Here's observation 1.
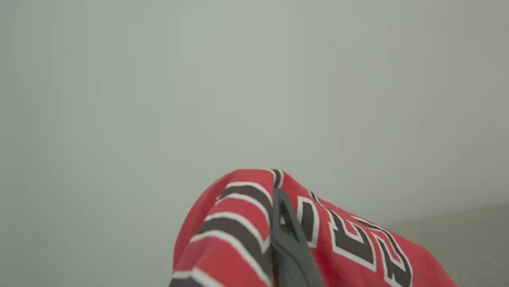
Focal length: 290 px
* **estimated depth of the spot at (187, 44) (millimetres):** 596
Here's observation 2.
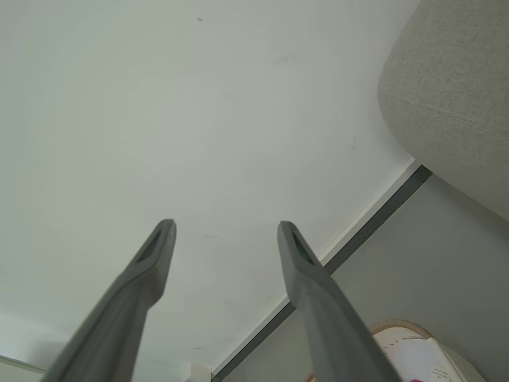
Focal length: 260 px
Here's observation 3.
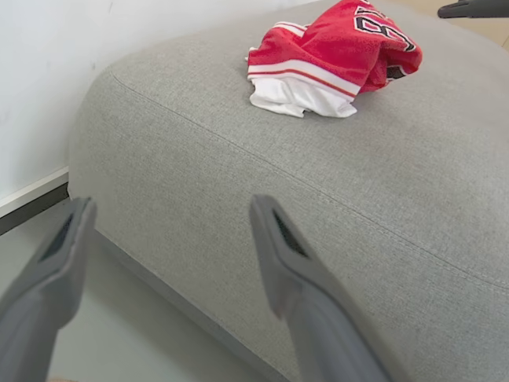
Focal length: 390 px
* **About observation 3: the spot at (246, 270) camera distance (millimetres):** 425
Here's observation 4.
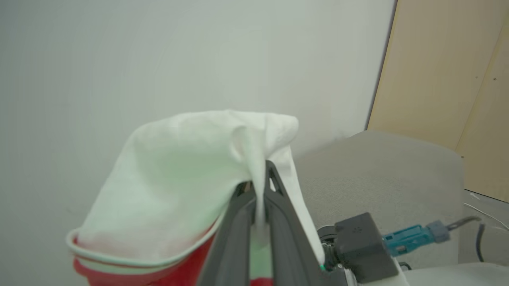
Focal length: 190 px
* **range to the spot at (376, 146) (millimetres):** 926
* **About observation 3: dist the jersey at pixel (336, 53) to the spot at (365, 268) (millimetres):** 215
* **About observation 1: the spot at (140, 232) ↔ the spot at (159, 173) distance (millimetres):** 146
